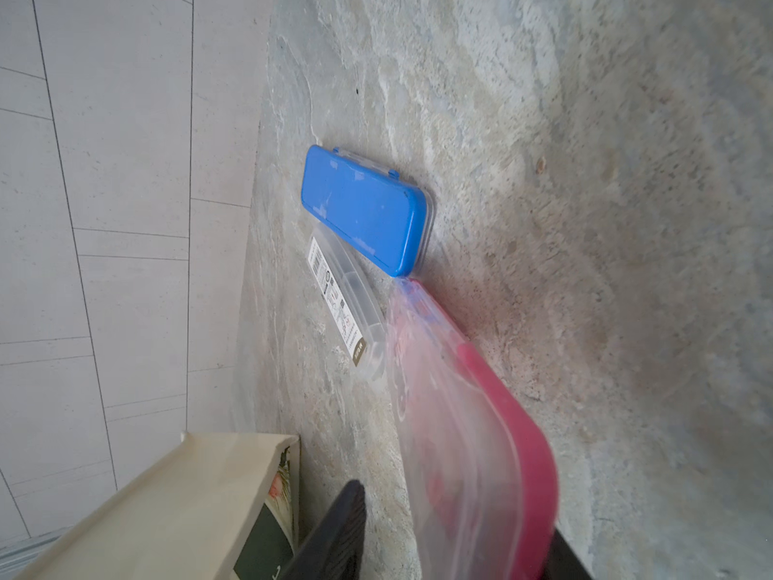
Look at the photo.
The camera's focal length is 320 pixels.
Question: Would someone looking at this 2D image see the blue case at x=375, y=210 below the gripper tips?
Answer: No

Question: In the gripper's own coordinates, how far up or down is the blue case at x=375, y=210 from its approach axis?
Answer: Up: 4.6 cm

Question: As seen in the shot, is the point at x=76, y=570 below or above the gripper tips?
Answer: Below

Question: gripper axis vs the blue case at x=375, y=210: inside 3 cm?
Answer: No

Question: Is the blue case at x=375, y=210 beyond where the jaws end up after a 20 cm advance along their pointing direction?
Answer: No

